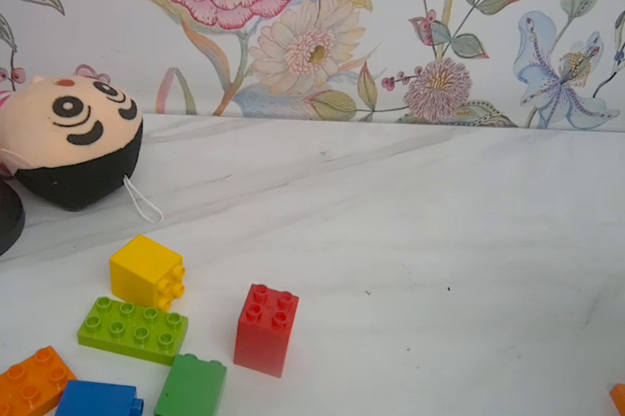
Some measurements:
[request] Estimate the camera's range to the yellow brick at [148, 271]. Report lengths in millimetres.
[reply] About 309 mm.
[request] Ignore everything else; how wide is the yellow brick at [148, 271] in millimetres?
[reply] About 54 mm.
